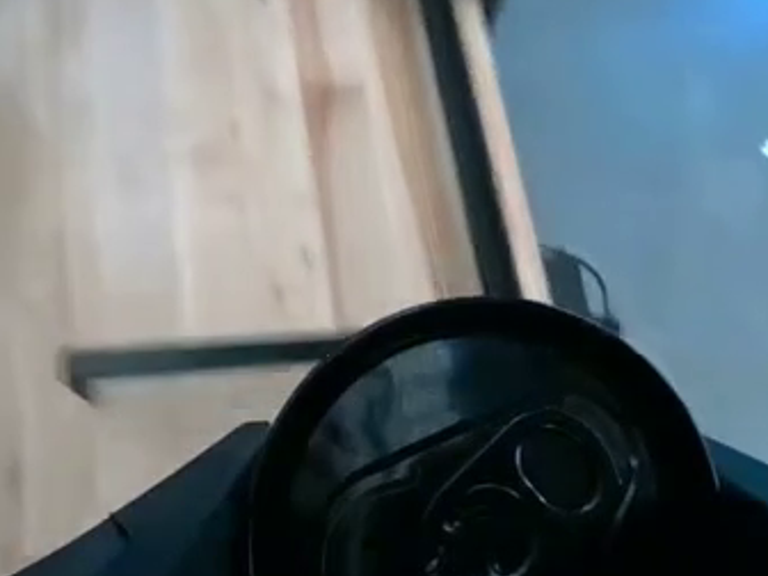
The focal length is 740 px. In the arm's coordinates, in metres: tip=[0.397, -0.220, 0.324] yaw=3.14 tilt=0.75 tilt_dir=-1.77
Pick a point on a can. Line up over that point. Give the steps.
Can: pixel (481, 515)
Where the gripper would land: (485, 454)
Gap right in the image: about -0.007 m
Gap up in the image: about -0.012 m
Image right, in the arm's axes = (cos(yaw), sin(yaw)) = (cos(3.14), sin(3.14)) = (-1.000, 0.002)
Image up, in the arm's axes = (-sin(yaw), cos(yaw)) = (-0.002, -1.000)
Move = gap right * image right + gap up * image up = -0.007 * (-1.000, 0.002) + (-0.012) * (-0.002, -1.000) = (0.007, 0.012) m
Target = tip + move = (0.397, -0.220) + (0.007, 0.012) = (0.404, -0.208) m
Length of the move = sqrt(0.007^2 + 0.012^2) = 0.014 m
Already lined up (within 0.02 m)? 0.014 < 0.02, so yes
